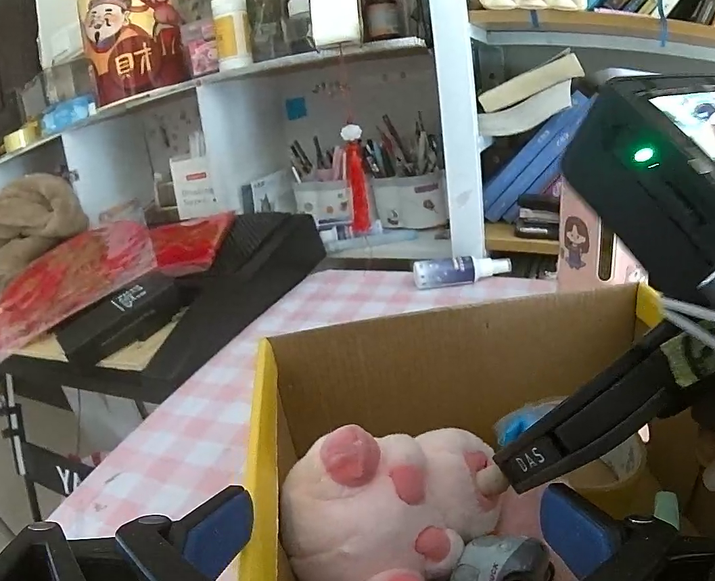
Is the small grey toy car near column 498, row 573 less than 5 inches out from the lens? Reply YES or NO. NO
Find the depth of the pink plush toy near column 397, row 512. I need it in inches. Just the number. 7.0
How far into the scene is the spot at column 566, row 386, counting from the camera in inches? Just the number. 11.8
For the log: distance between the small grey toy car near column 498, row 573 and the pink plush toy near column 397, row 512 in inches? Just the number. 1.8
